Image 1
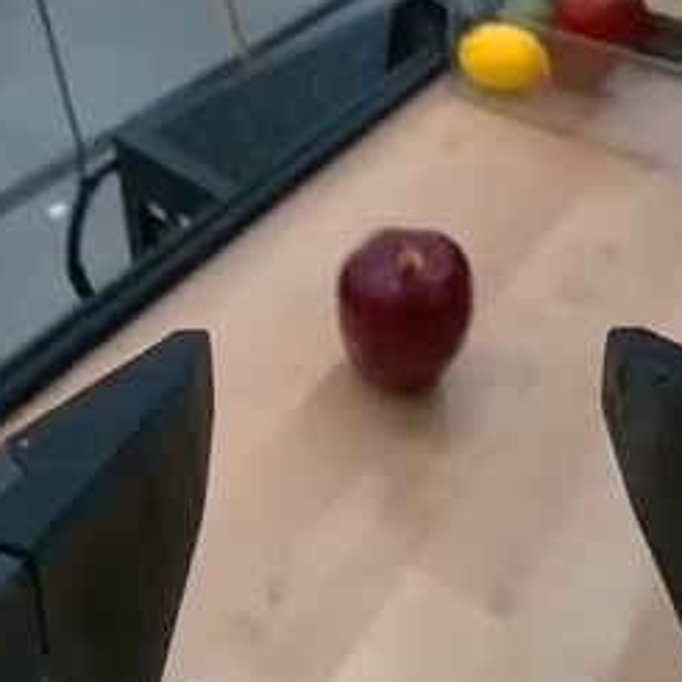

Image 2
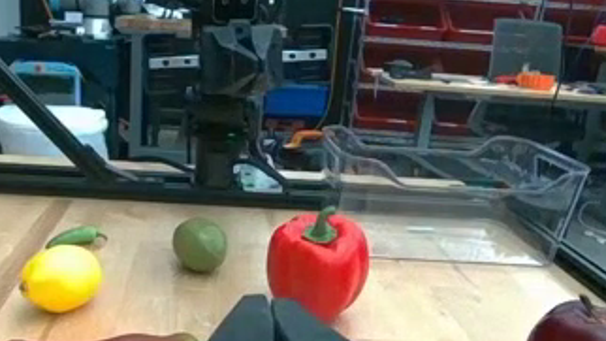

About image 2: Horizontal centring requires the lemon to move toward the right.
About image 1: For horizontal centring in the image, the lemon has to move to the left.
